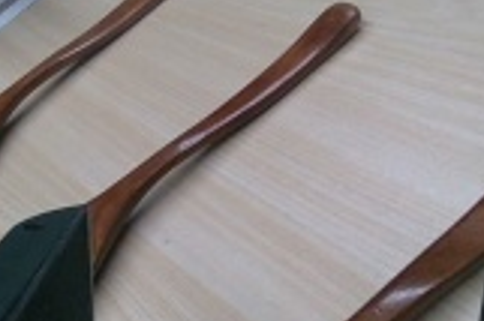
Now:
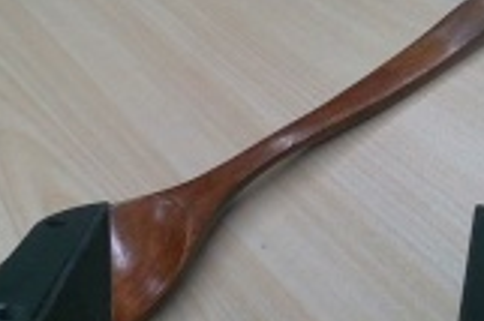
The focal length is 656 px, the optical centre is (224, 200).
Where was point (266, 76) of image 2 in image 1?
[165, 105]
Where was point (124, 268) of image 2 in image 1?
hidden
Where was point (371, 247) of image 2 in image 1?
[254, 224]
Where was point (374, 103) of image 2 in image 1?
[251, 107]
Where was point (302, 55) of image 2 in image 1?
[195, 82]
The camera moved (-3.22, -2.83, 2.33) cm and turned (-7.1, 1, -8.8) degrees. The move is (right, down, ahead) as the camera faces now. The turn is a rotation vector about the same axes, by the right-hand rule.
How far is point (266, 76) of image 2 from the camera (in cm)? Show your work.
In image 1: (165, 105)
Lens distortion: small
With the camera's turn undone = (165, 105) rotated by (7.1, -1, 8.8) degrees = (174, 11)
Disparity in x = 174 - 266 = -92 px
Pixels from centre = 174 - 224 = -50 px
Depth = (focal length · move right - pixels from centre · move ahead) / disparity = (656 · (-3.22) - (-50) · 2.33) / (-92) = (-2112.32 - (-116.5)) / (-92) = -1995.82 / (-92) = 21.7 cm
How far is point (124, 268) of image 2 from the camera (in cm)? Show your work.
In image 1: hidden, so can't triangulate
Estimated depth ≈ 17.8 cm
